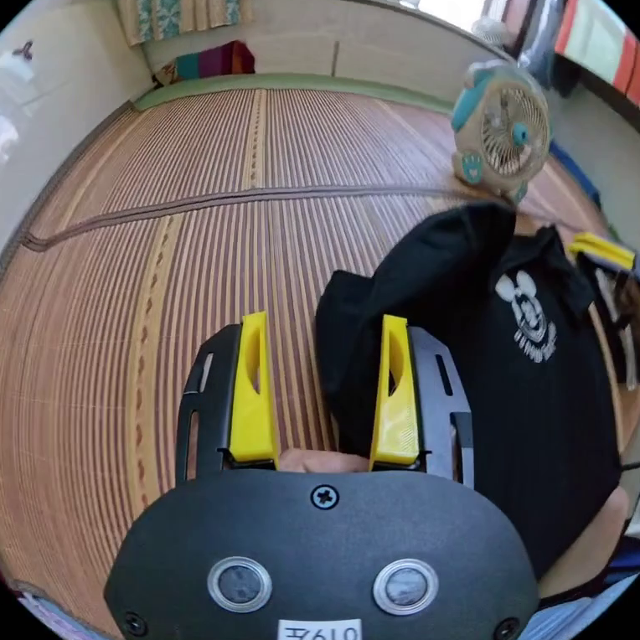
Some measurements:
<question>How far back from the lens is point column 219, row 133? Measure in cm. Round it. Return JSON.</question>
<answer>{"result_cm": 38}</answer>
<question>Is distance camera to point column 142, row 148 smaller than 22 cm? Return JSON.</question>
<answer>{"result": false}</answer>
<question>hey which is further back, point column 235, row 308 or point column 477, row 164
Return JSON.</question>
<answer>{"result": "point column 477, row 164"}</answer>
